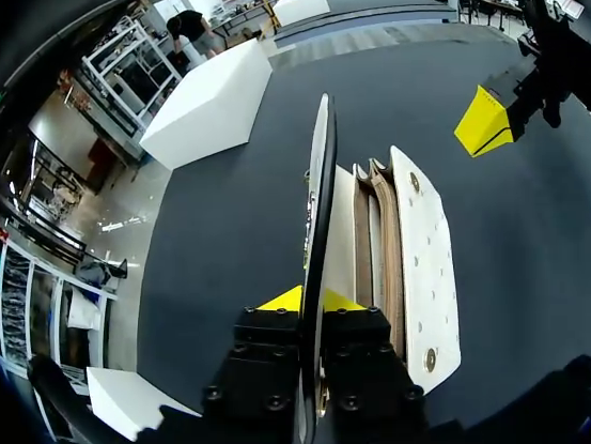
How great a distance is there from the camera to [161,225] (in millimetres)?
513

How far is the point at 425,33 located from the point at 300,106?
571 millimetres

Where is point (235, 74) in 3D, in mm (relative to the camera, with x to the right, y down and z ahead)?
(-152, -354, 452)

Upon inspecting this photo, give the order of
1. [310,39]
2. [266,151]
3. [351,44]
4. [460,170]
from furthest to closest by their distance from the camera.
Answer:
[310,39] > [351,44] > [266,151] > [460,170]

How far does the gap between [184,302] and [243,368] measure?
38.7 cm

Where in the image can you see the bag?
(343, 232)

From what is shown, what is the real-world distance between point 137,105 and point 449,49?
3.356 meters

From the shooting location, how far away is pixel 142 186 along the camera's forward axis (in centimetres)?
258.4

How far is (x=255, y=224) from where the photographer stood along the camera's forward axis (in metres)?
0.390

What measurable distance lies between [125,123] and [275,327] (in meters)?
3.474

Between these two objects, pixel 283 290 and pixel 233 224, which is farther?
pixel 233 224

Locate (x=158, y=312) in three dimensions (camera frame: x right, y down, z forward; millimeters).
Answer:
(-298, 199, 397)

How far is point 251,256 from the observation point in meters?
0.365

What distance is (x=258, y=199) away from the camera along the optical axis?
1.354 ft

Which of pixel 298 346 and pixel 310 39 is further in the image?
pixel 310 39

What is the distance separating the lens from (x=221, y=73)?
0.460 meters

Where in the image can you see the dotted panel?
(428,264)

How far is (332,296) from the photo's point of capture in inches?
4.04

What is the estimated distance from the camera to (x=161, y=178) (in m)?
2.401
